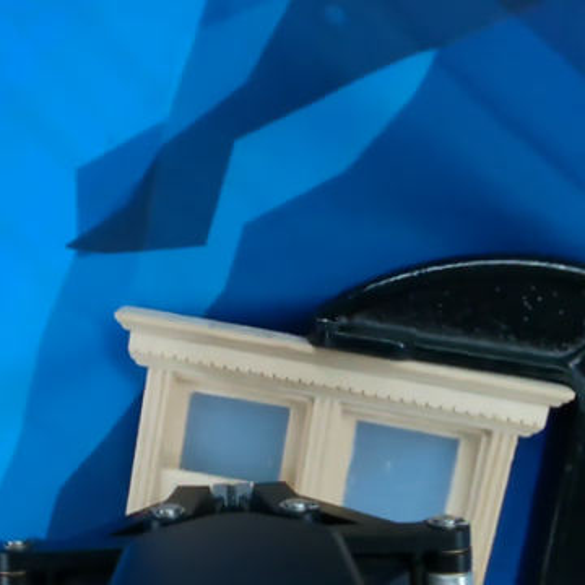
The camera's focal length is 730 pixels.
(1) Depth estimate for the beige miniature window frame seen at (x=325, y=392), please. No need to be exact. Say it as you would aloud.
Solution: twenty-eight centimetres
